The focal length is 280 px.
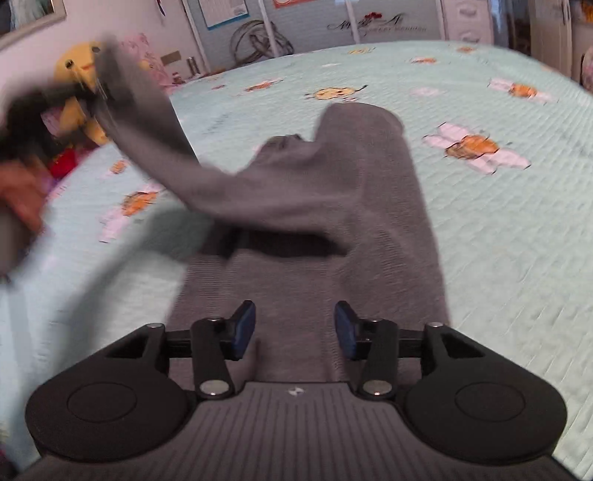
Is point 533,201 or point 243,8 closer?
point 533,201

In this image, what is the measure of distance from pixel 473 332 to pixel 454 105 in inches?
16.59

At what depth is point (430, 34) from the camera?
4.671 ft

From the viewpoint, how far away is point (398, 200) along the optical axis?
24.2 cm

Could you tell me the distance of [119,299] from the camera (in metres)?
0.274

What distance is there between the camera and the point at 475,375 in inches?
2.16

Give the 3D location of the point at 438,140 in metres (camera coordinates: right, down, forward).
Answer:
(0.191, -0.140, 0.326)

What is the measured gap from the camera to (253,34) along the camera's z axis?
180.3 centimetres

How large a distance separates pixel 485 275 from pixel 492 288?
13mm

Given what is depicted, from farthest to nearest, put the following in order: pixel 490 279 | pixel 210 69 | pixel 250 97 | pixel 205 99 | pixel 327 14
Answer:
1. pixel 210 69
2. pixel 327 14
3. pixel 205 99
4. pixel 250 97
5. pixel 490 279

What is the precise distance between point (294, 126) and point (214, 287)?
1.131ft

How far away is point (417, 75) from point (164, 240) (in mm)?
660

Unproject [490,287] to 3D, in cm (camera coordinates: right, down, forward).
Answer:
(14.6, 3.4, 17.2)

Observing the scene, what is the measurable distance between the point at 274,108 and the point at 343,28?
1.722 m

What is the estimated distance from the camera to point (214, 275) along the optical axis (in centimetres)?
24.7

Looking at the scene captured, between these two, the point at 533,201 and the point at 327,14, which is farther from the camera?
the point at 327,14

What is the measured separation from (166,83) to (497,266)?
2.003 metres

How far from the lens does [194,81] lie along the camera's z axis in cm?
167.7

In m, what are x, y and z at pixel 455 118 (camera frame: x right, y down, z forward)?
(0.252, -0.200, 0.360)

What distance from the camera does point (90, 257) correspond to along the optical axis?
0.365 metres

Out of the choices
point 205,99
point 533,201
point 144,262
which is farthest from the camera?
point 205,99

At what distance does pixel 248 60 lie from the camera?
200.6 cm

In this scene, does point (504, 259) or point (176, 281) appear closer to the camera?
point (504, 259)
